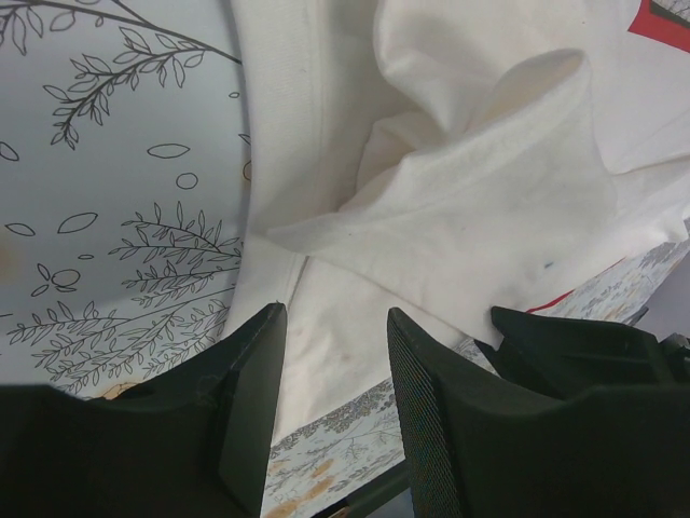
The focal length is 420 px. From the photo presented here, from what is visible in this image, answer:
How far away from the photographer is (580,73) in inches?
4.27

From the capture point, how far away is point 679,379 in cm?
21.9

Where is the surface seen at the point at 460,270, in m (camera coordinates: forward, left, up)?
(0.227, -0.067, -0.004)

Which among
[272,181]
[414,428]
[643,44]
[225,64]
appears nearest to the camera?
[414,428]

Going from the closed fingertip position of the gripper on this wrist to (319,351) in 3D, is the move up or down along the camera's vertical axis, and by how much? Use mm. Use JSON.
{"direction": "down", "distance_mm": 23}

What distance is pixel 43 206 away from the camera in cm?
10.8

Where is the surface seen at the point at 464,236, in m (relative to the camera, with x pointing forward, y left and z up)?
(0.214, -0.065, 0.013)

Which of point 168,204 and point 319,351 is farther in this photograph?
point 319,351

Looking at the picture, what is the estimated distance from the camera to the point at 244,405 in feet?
0.288

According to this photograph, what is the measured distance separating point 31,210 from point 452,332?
0.205 meters

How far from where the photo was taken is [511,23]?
159 mm

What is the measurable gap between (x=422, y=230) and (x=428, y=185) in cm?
5.4

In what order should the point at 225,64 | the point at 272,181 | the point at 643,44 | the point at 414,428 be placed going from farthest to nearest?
the point at 643,44
the point at 272,181
the point at 225,64
the point at 414,428

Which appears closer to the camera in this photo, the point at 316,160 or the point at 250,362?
the point at 250,362

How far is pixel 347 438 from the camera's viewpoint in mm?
332

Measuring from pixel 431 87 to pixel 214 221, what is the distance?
0.080m

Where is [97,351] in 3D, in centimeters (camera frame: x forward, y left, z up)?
(14.6, 8.3, -3.1)

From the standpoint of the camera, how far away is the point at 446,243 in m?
0.210

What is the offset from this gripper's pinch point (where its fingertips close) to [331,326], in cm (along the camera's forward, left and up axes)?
(5.0, 0.1, -1.2)

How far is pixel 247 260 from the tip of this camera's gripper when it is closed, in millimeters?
38

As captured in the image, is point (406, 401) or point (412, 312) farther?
point (412, 312)

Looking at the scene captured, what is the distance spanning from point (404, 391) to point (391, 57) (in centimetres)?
8.9

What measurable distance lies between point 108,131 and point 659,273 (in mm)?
875

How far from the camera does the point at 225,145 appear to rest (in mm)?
128

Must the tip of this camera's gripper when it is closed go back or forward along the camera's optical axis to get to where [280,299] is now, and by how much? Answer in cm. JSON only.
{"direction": "forward", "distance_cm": 2.9}

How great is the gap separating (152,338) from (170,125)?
8.1cm

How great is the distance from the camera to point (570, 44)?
168 millimetres
